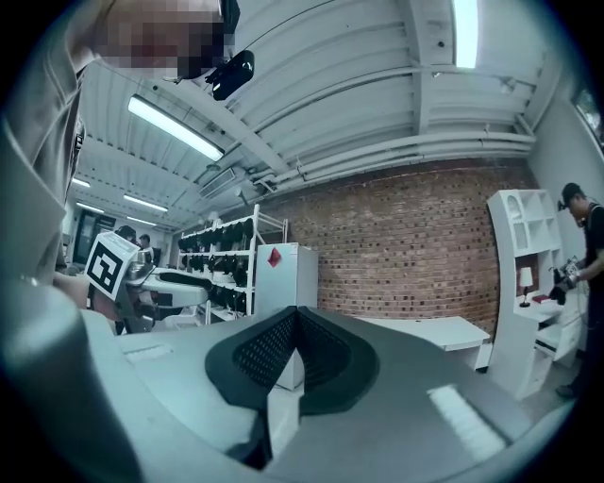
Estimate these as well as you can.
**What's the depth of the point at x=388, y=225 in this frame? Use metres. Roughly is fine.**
Around 1.5 m.

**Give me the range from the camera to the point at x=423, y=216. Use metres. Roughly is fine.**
Around 1.3 m.

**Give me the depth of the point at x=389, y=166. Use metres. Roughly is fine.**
Around 1.6 m.

